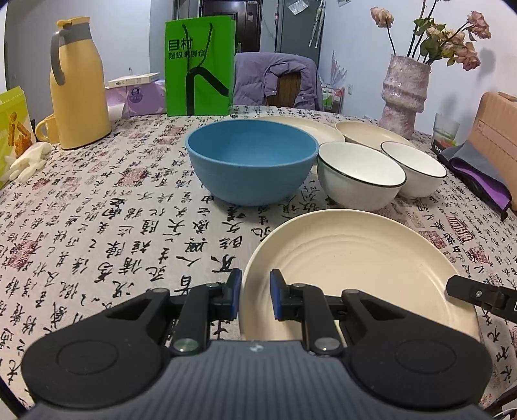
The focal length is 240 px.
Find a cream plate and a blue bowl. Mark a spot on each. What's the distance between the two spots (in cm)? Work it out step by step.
Cream plate: at (338, 250), depth ~ 20.7 cm
Blue bowl: at (284, 152), depth ~ 31.4 cm
Gap in the image plane ~ 12.1 cm
Depth gap = 31.4 - 20.7 = 10.7 cm
Total distance = sqrt(gap in the image plane**2 + depth gap**2) = sqrt(12.1**2 + 10.7**2) = 16.2 cm
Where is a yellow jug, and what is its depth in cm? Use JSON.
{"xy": [78, 94], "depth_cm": 36.3}
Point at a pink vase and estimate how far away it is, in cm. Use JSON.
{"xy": [406, 82], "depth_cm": 48.8}
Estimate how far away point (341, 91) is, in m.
1.874
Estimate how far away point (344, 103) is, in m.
1.871
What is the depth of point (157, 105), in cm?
59.7
